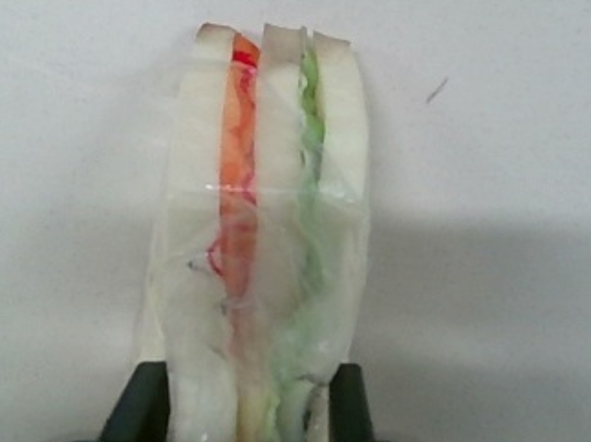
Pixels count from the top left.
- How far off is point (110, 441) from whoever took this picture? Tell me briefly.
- Close to 5.0 in.
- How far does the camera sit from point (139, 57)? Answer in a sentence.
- It's about 8.3 in away.
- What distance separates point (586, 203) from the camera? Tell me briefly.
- About 8.8 in from the camera.
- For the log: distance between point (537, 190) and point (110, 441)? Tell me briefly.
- 6.0 in or so.
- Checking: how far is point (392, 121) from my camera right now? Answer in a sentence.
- The depth is 8.6 in.
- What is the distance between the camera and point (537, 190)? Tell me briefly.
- 8.8 in.
